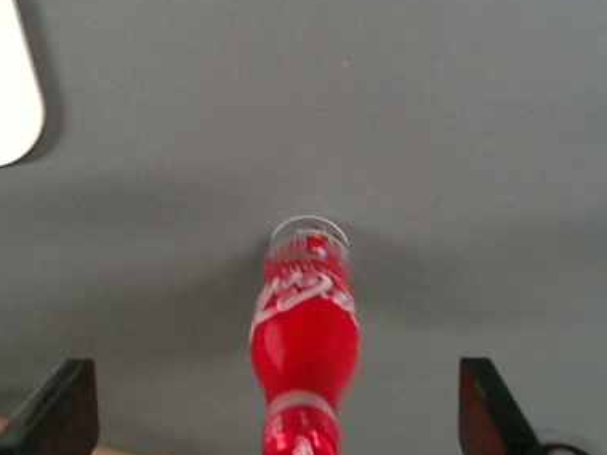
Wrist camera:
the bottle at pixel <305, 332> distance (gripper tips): 10.1 centimetres
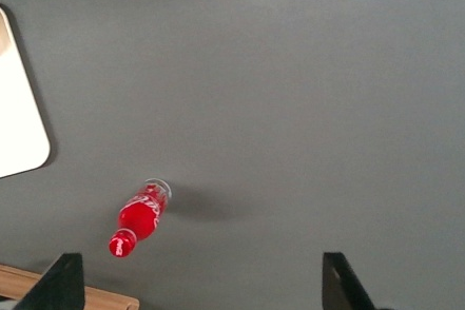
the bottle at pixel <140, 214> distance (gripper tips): 37.5 centimetres
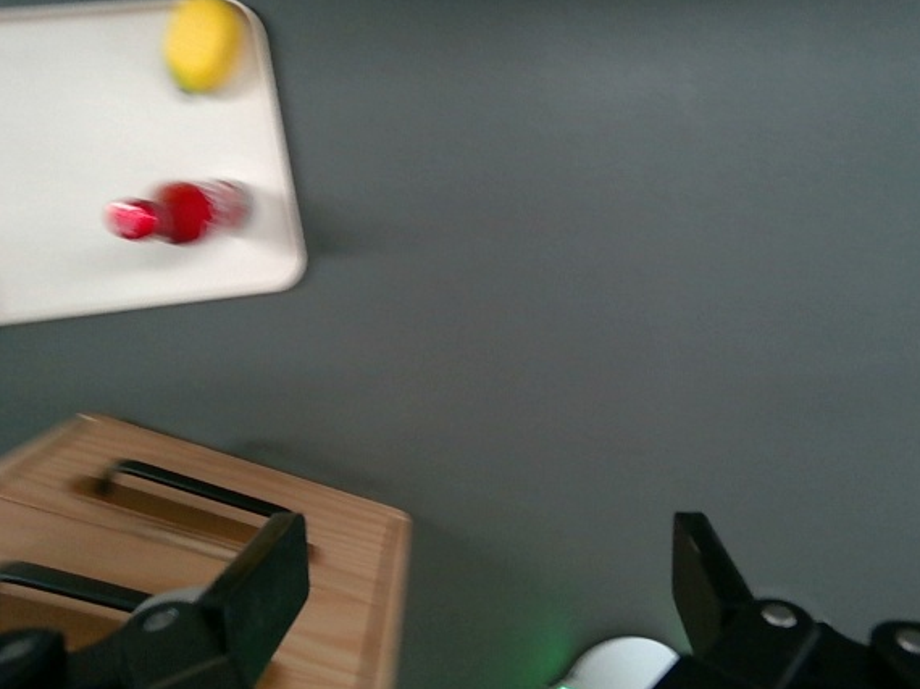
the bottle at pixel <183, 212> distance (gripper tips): 40.6 centimetres
